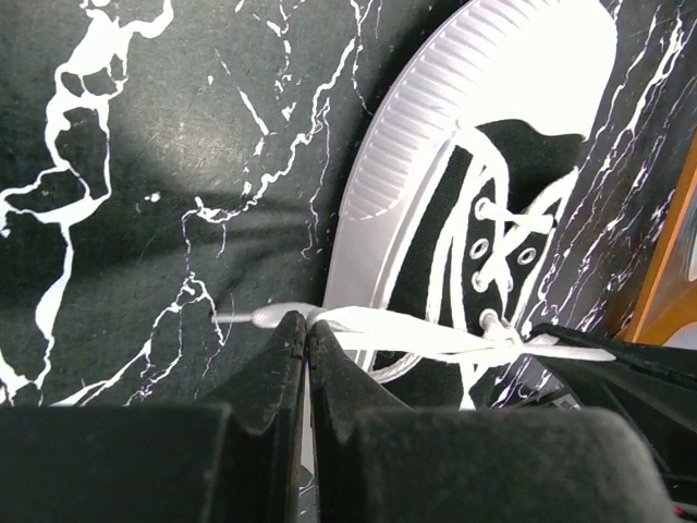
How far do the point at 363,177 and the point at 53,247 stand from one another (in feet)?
0.35

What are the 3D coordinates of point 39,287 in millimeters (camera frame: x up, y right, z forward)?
(-8, -93, 134)

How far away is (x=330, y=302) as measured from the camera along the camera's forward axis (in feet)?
0.67

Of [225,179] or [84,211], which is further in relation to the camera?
[225,179]

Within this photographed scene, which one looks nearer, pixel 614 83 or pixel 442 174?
pixel 442 174

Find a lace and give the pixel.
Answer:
(383, 328)

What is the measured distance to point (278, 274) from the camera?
7.53 inches

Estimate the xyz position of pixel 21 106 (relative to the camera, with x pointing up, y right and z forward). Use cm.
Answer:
(3.8, -8.0, 10.9)

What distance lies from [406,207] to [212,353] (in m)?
0.10

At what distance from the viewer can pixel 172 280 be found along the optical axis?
6.37 inches

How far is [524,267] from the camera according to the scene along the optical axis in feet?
0.67

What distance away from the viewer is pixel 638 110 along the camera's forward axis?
310 millimetres

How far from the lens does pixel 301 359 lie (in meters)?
0.11

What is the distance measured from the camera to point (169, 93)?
130mm

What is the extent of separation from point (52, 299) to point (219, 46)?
9.1cm

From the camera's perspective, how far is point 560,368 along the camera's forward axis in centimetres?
24.0

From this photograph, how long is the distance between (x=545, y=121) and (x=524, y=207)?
3.5 cm

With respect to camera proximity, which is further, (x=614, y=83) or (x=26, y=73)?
(x=614, y=83)
